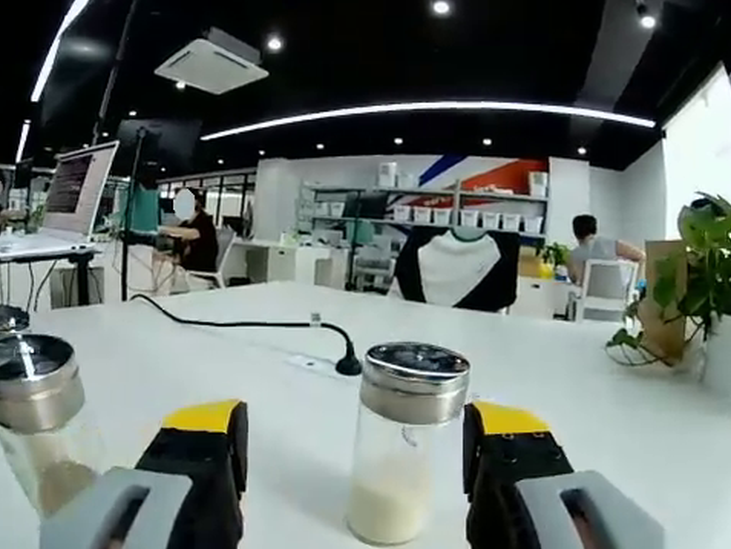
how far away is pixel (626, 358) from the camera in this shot about 487 mm
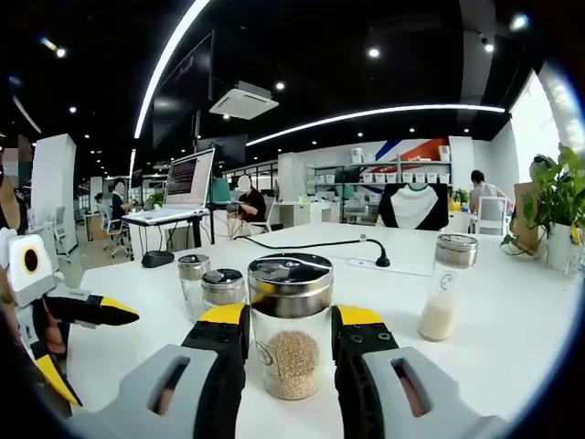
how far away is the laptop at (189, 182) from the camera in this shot about 716 mm
